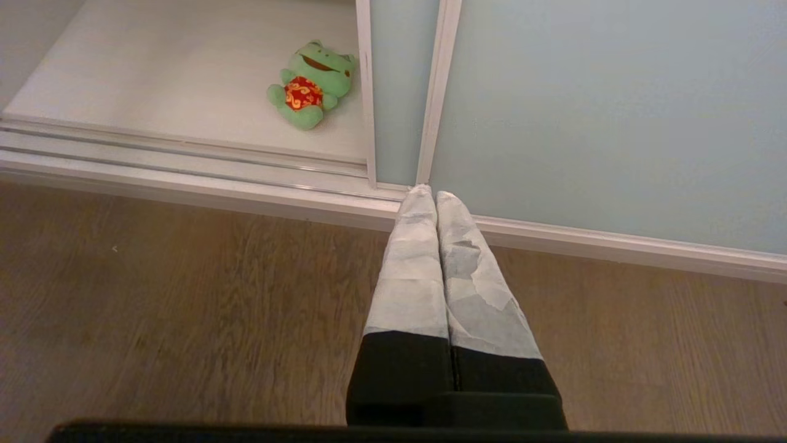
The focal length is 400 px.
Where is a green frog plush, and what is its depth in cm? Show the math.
Position in the image: (318, 74)
Endpoints: (284, 116), (337, 53)
Span in the image = sqrt((337 - 284)**2 + (116 - 53)**2) = 82 px
True span ~ 15.8 cm
Depth = focal length * true span / span in the image = 400 * 15.8 / 82 = 77.1 cm
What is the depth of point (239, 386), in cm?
63.9
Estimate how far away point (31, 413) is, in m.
0.61
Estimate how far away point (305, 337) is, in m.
0.68
